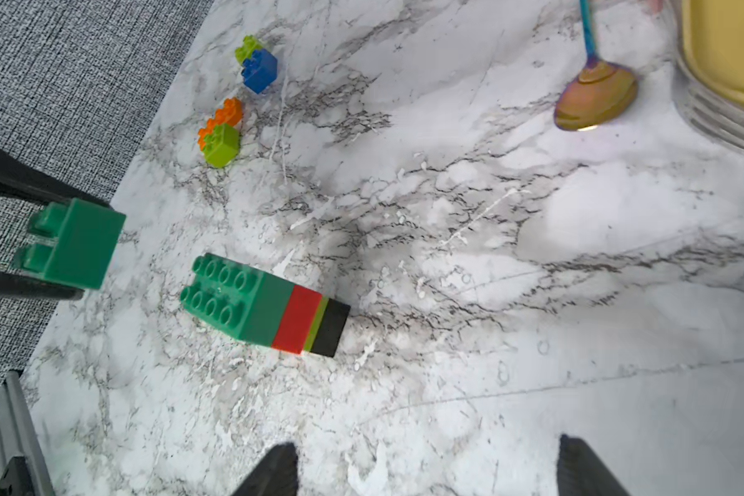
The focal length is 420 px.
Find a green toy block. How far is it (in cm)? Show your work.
Position in the image: (82, 224)
Opposite edges: (29, 227), (111, 256)
Size in pixels = √((111 − 29)² + (256 − 227)²) = 87 px
True size ≈ 3.5 cm
Depth = focal length × true size / size in pixels = 420 × 3.5 / 87 = 16.9 cm
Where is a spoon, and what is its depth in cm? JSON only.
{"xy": [602, 89], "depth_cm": 20.5}
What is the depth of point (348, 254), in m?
0.290
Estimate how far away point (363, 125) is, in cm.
33.6
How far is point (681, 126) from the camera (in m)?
0.191
